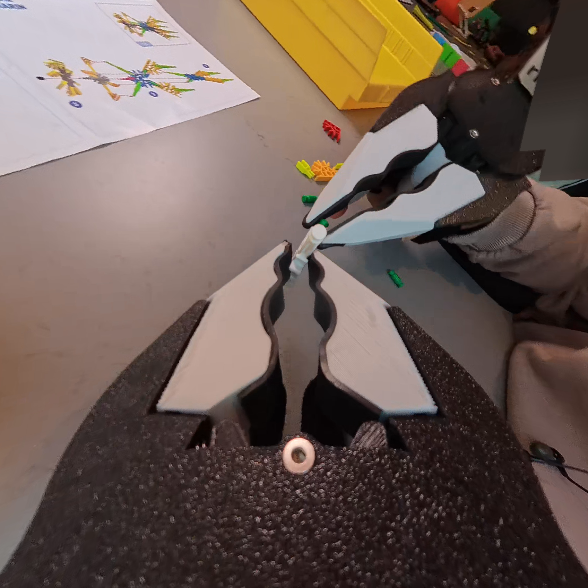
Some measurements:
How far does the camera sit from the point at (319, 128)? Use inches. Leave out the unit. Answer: 12.9
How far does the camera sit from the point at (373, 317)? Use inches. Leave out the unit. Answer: 3.6
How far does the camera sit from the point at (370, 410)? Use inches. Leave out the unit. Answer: 2.6
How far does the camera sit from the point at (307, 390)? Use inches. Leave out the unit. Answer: 6.9
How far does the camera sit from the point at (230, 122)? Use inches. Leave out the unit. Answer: 10.1
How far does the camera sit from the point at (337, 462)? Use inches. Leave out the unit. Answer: 2.1
